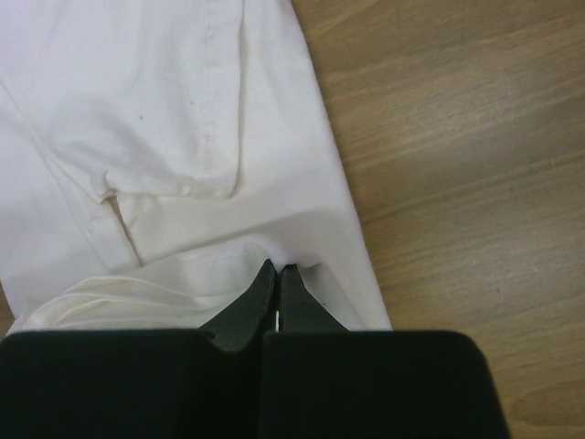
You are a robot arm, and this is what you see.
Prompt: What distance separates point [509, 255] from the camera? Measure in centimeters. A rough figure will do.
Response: Roughly 18 cm

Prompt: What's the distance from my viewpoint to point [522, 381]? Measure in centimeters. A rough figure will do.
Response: Roughly 19 cm

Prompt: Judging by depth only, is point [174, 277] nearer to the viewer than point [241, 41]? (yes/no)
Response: No

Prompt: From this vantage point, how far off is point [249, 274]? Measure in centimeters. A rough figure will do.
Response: Roughly 20 cm

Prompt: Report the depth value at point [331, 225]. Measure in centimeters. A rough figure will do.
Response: Roughly 19 cm

